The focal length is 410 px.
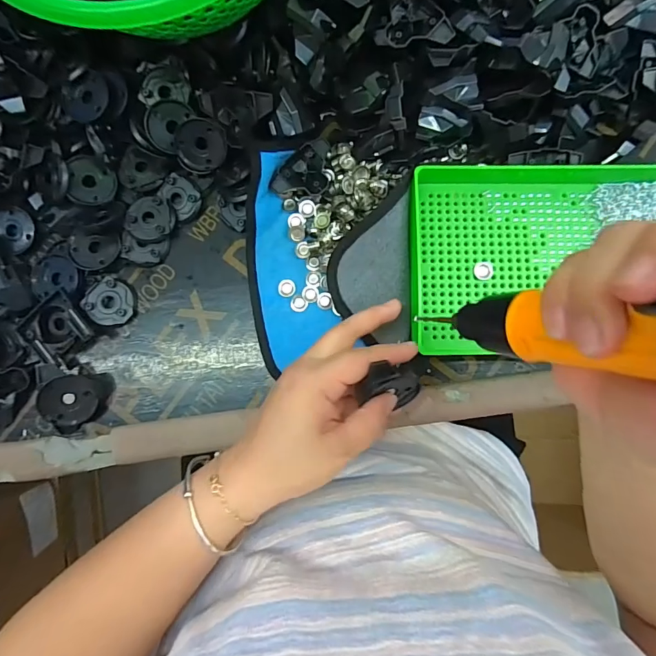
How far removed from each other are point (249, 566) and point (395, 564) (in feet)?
0.319

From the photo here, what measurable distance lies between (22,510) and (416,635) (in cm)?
53.6

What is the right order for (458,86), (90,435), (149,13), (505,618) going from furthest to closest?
(90,435) > (458,86) > (505,618) > (149,13)

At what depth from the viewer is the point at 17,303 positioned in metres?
0.341

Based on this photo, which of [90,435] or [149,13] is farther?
[90,435]

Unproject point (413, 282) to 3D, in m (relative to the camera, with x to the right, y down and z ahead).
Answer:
(0.070, -0.040, 0.341)

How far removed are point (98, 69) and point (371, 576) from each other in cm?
43.1

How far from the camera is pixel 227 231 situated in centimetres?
36.3

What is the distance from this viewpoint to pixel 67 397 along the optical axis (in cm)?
33.5

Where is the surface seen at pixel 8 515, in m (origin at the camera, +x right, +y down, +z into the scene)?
(-0.390, 0.224, 0.518)

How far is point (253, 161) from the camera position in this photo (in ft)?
1.076

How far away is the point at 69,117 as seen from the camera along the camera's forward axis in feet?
1.088

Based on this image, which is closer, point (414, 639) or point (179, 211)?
point (414, 639)

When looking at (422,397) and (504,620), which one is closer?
(504,620)

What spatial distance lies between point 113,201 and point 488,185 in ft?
1.062

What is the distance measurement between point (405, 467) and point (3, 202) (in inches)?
16.44

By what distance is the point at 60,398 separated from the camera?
13.08 inches

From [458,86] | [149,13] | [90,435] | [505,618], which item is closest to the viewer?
[149,13]

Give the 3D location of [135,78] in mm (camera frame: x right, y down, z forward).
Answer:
(-162, -211, 328)

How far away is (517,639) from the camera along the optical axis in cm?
22.6

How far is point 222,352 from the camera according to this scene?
356 mm

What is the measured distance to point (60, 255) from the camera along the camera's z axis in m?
0.345
